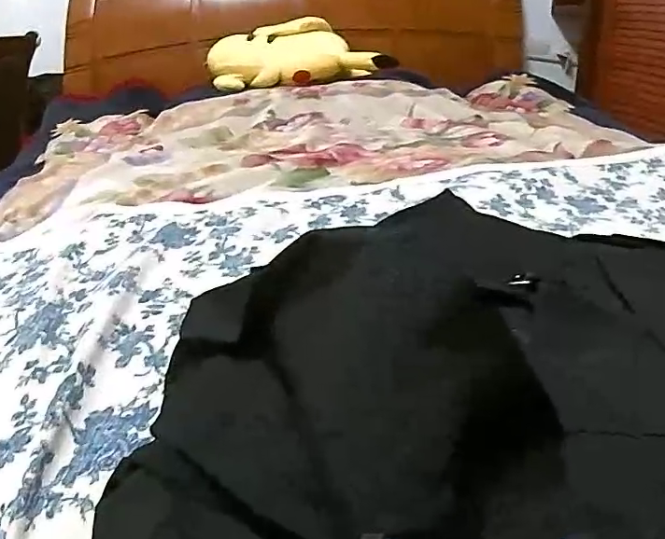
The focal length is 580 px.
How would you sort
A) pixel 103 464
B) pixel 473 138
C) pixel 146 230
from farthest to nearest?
pixel 473 138
pixel 146 230
pixel 103 464

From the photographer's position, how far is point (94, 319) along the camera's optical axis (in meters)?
0.385

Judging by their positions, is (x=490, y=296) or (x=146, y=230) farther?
(x=146, y=230)

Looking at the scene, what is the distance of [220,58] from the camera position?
4.895ft

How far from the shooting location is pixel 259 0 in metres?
1.597

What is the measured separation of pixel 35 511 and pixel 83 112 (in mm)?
1429

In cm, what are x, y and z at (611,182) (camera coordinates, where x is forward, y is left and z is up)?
(65.2, -33.5, 12.2)

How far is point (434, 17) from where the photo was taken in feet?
5.479

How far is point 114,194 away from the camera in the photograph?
787mm

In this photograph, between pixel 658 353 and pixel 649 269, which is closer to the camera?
pixel 658 353

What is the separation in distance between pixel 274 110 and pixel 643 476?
1236 mm

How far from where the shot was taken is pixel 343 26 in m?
1.632

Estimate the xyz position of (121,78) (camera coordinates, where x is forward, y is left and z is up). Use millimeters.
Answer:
(1580, 645, 589)

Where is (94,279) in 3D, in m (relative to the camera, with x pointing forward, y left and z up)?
(0.467, 0.205, 0.002)

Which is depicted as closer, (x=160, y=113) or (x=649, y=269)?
(x=649, y=269)

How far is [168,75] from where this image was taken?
159.2 centimetres

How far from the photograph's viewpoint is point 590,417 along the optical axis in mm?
245

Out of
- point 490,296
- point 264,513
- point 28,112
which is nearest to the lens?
point 264,513

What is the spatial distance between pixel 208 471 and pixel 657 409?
0.705ft

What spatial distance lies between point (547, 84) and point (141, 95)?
112.2 centimetres

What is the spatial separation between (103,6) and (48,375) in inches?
63.65

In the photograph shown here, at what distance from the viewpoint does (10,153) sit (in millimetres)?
1254

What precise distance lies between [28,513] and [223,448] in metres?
0.100
